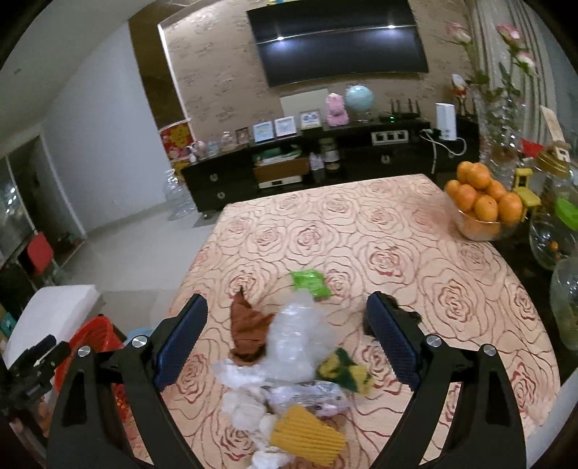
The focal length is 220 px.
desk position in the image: column 415, row 260
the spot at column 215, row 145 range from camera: 141.7 cm
